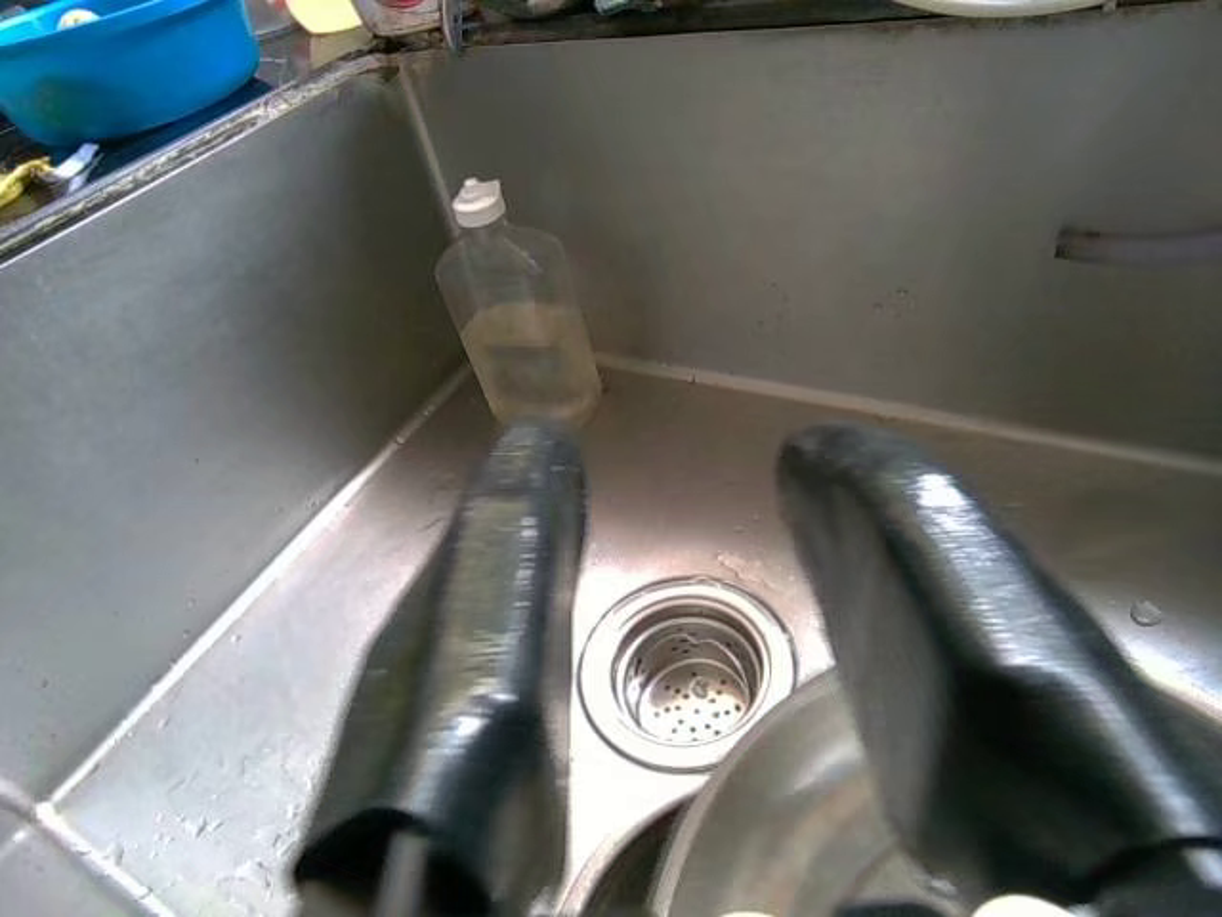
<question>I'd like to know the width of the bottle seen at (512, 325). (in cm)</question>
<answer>approx. 8.1 cm</answer>
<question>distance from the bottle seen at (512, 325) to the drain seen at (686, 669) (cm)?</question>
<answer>approx. 23.3 cm</answer>
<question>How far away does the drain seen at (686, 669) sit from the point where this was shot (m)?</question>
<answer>approx. 0.397 m</answer>
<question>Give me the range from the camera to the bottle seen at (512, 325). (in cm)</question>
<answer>approx. 48.1 cm</answer>
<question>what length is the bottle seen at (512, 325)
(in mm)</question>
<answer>approx. 164 mm</answer>
